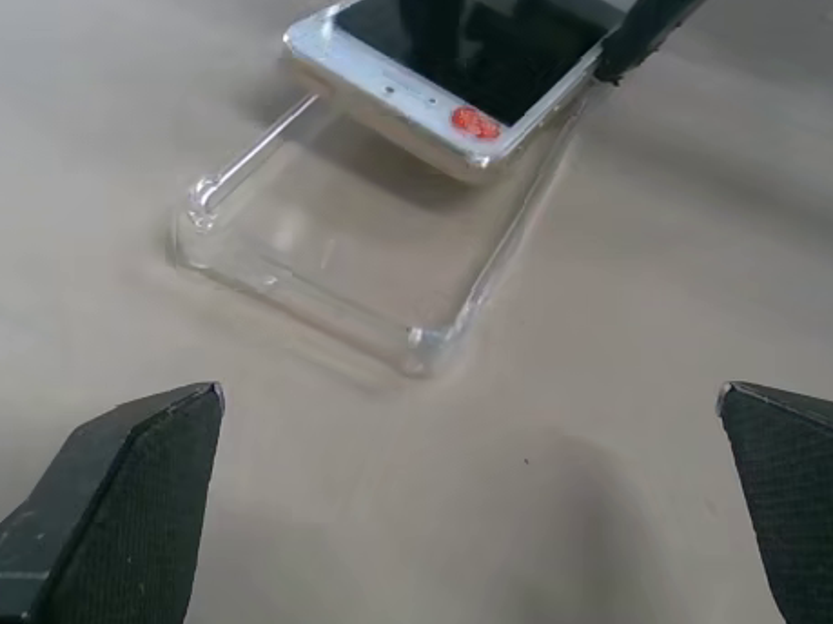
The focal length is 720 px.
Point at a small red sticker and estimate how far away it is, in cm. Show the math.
Pixel: (470, 122)
Edge pixels: (453, 112), (498, 135)
Size in pixels = √((498 - 453)² + (135 - 112)²) = 51 px
Real size ≈ 1.1 cm
Distance = focal length × real size / size in pixels = 720 × 1.1 / 51 = 15.5 cm
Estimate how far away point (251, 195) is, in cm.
15.2
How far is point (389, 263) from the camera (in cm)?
14.9
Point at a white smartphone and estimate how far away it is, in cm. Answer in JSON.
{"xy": [487, 78], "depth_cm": 16.5}
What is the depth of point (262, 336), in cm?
13.2
